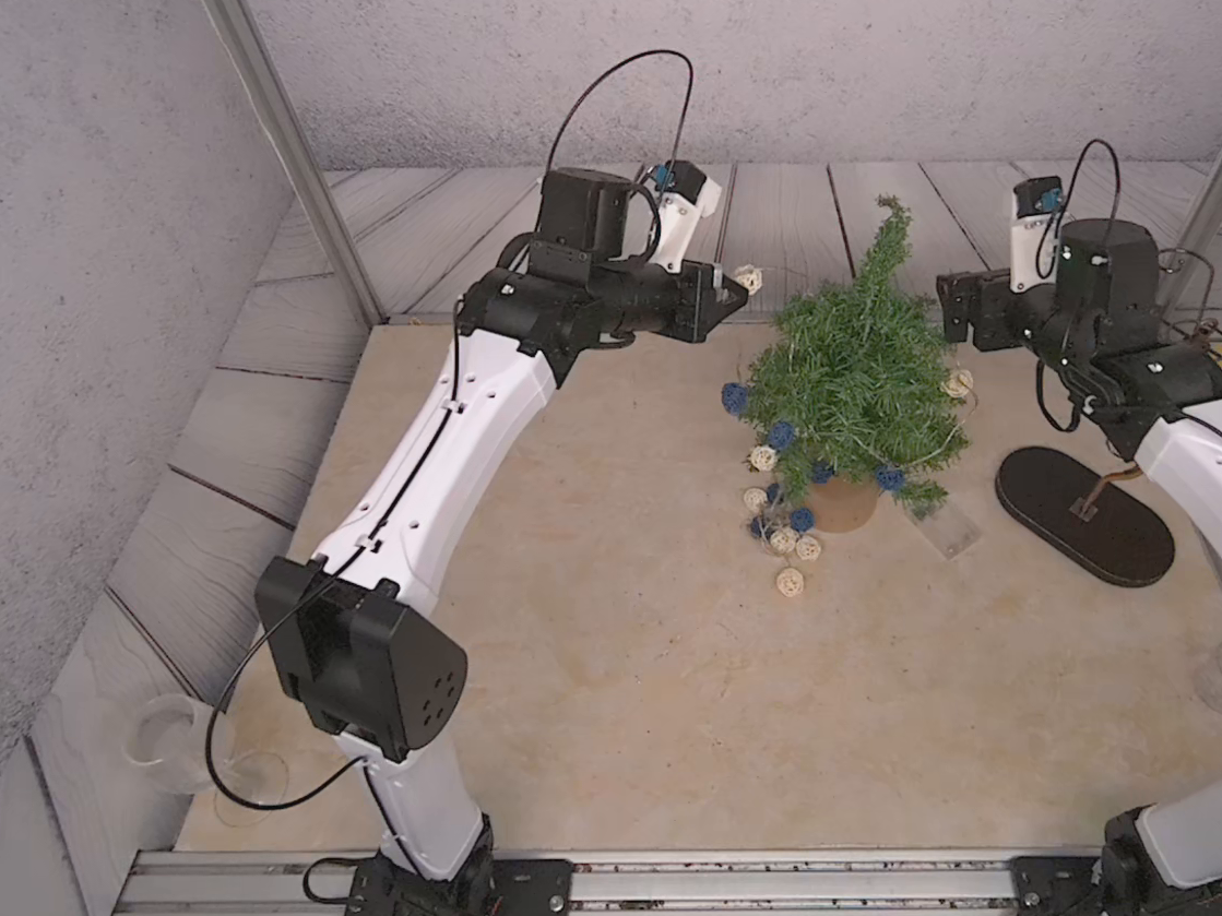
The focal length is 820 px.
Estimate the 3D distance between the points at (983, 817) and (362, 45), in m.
1.061
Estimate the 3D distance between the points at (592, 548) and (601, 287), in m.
0.457
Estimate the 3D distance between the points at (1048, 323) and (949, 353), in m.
0.154
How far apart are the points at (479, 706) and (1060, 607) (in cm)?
65.3
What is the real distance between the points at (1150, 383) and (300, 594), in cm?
54.1
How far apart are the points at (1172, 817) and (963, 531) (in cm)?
41.5
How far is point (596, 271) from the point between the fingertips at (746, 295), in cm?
17.3
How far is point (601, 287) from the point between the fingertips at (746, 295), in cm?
17.5
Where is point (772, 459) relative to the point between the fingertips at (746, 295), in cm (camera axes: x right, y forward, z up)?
3.2, 12.3, -16.5
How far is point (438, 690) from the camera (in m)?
0.501
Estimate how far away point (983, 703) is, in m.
0.872
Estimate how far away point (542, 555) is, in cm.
99.0
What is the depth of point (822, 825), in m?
0.792
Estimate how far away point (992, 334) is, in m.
0.721
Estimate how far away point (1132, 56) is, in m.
0.970
